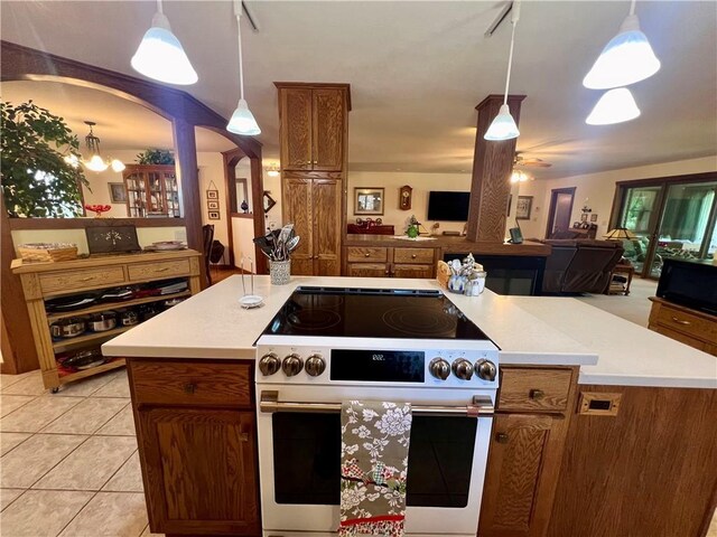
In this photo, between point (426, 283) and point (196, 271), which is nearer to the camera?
point (426, 283)

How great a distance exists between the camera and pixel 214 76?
229cm

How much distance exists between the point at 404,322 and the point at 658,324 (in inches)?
113

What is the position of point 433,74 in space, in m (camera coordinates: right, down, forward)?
(0.58, -1.50, 2.19)

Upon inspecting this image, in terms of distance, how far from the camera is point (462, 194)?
779 centimetres

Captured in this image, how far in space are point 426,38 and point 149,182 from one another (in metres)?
4.39

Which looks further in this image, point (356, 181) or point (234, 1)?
point (356, 181)

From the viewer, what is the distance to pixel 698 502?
1032mm

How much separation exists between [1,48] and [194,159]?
4.08 ft

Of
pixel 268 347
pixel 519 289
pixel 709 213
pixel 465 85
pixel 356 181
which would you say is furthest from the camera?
pixel 356 181

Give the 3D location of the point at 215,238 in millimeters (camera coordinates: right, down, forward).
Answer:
(-2892, -601, 5730)

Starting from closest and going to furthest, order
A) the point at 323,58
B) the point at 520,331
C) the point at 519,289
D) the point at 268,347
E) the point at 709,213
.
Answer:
the point at 268,347 < the point at 520,331 < the point at 323,58 < the point at 519,289 < the point at 709,213

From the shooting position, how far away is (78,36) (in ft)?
5.85

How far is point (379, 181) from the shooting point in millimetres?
7824

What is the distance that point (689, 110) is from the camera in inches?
110

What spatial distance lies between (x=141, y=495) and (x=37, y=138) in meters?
2.48

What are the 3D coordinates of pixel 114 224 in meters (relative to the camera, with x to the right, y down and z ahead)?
(-2.01, -0.36, 2.33)

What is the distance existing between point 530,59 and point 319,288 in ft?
6.90

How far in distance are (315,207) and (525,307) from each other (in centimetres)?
180

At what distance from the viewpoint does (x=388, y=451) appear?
0.90 meters

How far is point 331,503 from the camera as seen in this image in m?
1.01

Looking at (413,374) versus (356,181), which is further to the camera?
(356,181)

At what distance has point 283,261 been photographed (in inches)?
63.2
